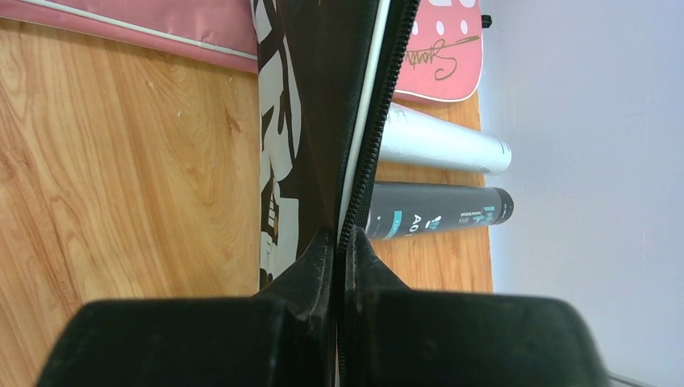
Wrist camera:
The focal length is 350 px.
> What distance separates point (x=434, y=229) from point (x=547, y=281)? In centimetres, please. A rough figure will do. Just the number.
40
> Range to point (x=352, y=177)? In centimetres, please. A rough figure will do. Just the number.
11
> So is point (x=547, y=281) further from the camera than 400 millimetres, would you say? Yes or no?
yes
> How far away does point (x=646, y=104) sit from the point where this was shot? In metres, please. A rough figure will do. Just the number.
0.50
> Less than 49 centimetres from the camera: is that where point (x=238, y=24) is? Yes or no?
yes
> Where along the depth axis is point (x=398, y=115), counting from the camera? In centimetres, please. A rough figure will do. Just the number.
35
